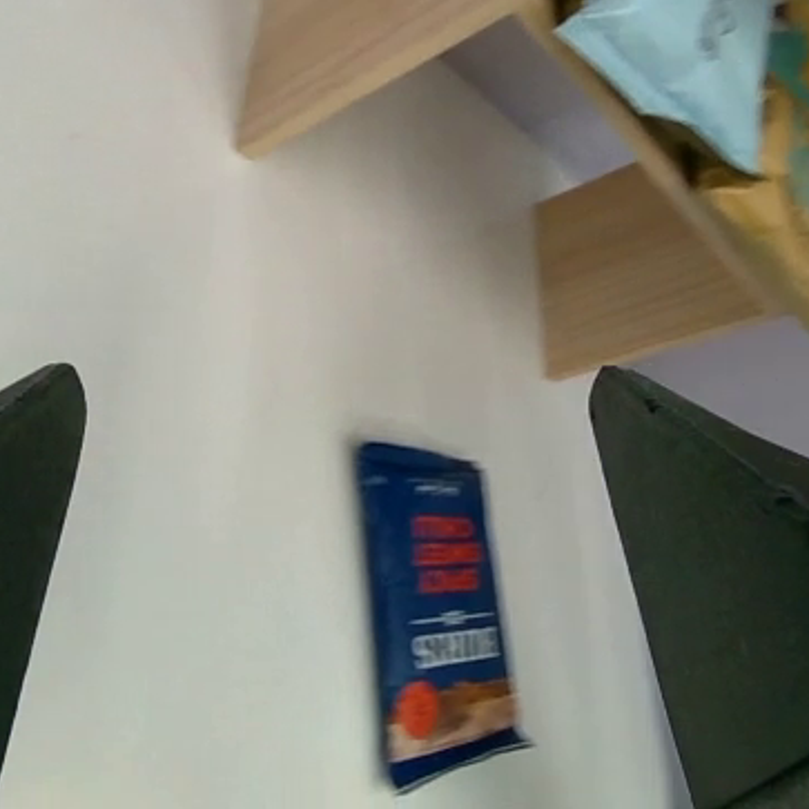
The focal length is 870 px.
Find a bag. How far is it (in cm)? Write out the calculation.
Location: (437, 631)
Opposite edges: (402, 449), (457, 765)
Apparent size = √((457 - 402)² + (765 - 449)²) = 321 px
Actual size ≈ 18.8 cm
Distance from the camera = focal length × actual size / apparent size = 870 × 18.8 / 321 = 51.0 cm
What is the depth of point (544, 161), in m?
0.965
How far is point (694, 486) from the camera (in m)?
0.109
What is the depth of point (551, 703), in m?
0.635
